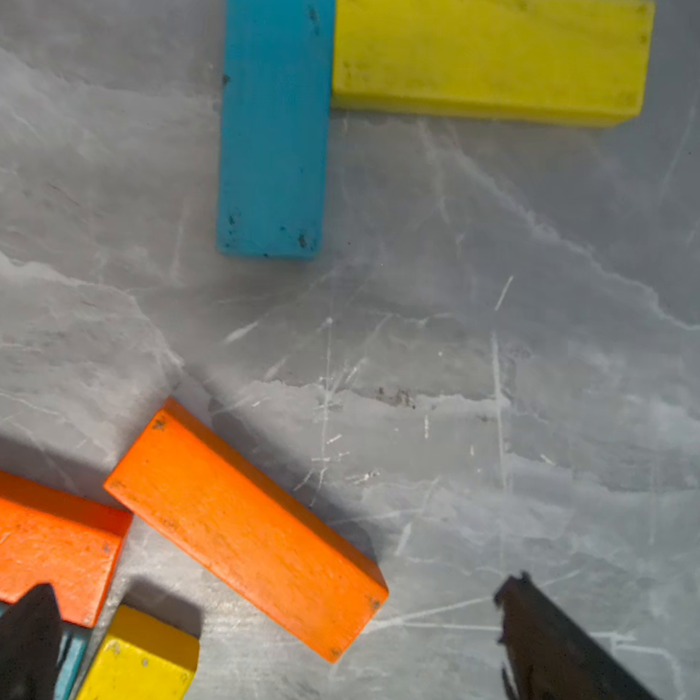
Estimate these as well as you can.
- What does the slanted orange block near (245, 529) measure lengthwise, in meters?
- Around 0.089 m long.
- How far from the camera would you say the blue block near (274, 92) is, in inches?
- About 5.1 in from the camera.
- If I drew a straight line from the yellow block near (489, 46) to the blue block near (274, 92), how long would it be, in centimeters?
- That's roughly 6.1 cm.
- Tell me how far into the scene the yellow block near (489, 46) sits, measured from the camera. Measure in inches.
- About 5.2 in from the camera.
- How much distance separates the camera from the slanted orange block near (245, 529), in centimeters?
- I'd say 14.5 cm.
